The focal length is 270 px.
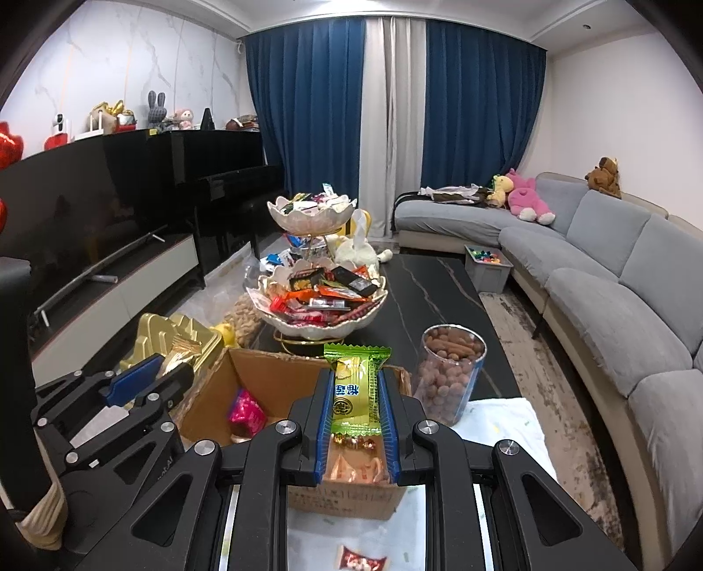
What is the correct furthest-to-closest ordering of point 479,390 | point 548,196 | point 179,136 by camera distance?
1. point 548,196
2. point 179,136
3. point 479,390

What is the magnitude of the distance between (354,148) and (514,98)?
67.55 inches

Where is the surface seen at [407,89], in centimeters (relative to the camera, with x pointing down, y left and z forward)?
(-195.5, -47.0, 189.6)

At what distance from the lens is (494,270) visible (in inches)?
59.46

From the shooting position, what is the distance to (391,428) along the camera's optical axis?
3.09 inches

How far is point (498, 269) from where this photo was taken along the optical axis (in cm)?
150.1

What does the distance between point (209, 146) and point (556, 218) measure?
2742 millimetres

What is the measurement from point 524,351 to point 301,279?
3.632ft

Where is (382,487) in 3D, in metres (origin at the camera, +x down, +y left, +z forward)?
(0.152, -0.021, 0.183)

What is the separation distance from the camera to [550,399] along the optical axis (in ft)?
2.779

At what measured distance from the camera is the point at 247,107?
2131 millimetres

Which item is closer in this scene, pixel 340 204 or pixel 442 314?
pixel 340 204

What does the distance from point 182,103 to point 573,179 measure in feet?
10.874

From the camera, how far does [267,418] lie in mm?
377

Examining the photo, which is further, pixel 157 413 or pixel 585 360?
pixel 585 360

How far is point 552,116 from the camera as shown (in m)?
1.704

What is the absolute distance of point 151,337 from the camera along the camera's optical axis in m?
0.305
